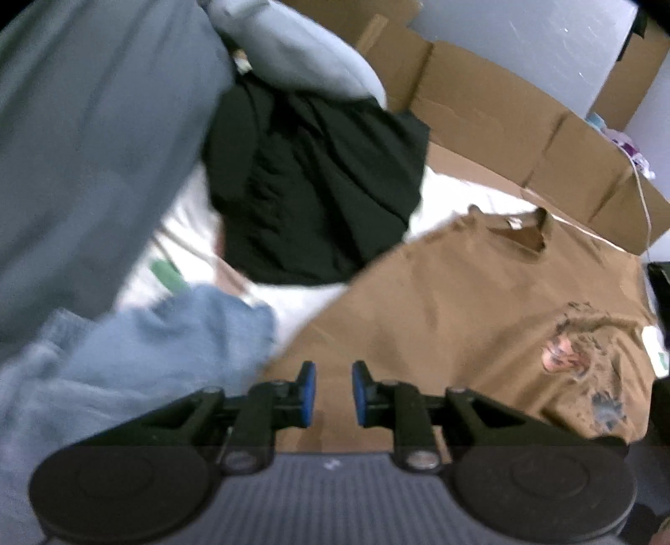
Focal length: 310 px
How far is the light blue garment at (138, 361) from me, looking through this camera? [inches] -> 5.7 inches
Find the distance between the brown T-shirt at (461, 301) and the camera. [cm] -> 31.2 centimeters
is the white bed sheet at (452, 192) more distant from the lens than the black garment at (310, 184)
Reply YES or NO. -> YES
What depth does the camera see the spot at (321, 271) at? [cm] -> 29.0 centimeters
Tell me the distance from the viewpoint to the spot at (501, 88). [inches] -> 16.2 inches
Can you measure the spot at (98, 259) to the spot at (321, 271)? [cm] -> 20.4 centimeters
